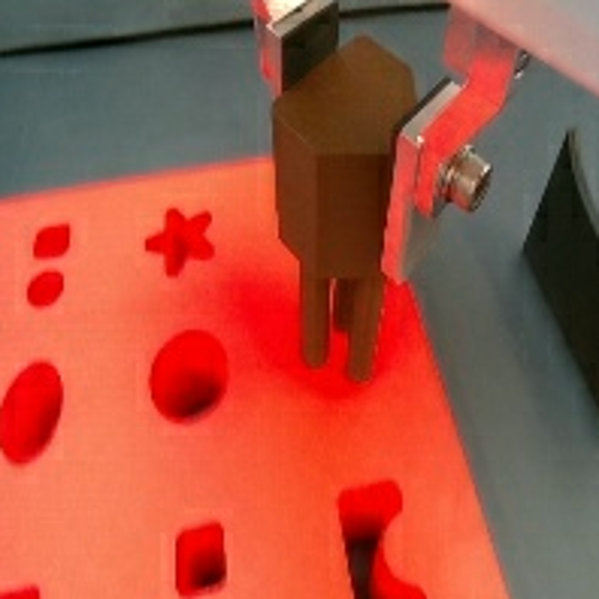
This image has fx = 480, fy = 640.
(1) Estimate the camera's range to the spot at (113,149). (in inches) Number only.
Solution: 14.7
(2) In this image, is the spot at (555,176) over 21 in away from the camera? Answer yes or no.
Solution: No
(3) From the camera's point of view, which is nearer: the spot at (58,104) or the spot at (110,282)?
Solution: spot at (110,282)
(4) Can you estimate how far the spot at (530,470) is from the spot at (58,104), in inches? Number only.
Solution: 16.0
